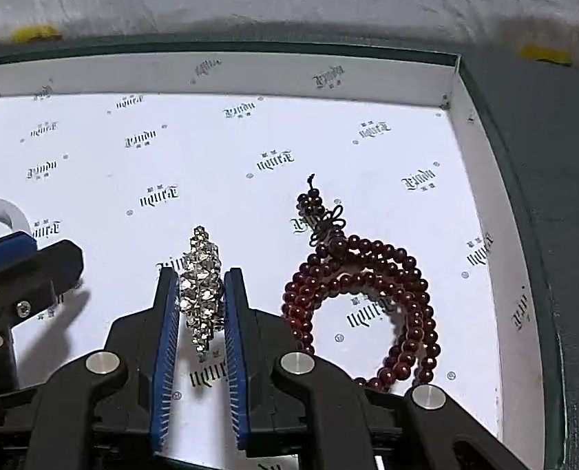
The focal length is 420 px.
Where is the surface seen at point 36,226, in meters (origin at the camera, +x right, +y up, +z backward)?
(-0.120, 0.001, -0.178)

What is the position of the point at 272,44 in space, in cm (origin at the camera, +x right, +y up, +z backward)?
(-0.6, 10.6, -22.2)

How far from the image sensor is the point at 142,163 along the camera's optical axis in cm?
20.7

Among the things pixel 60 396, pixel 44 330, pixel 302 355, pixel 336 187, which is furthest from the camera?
pixel 336 187

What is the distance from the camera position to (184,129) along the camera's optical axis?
0.737ft

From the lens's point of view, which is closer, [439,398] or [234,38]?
[439,398]

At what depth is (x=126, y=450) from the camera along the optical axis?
0.064 m

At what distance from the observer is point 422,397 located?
7.4 cm

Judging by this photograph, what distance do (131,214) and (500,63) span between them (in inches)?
12.89

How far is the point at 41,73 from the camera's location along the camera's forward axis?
0.794 ft

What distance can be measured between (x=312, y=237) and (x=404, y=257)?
0.043 meters

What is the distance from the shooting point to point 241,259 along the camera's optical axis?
170 mm

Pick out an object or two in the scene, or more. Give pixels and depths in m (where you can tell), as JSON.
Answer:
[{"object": "dark red bead necklace", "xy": [367, 283]}, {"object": "shallow white-lined tray", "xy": [222, 73], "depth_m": 0.236}, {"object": "rhinestone ornament", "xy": [199, 248]}]

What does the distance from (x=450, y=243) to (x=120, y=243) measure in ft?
0.470

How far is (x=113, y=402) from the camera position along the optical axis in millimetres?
69

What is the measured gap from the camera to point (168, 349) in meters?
0.086

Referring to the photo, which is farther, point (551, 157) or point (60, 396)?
point (551, 157)
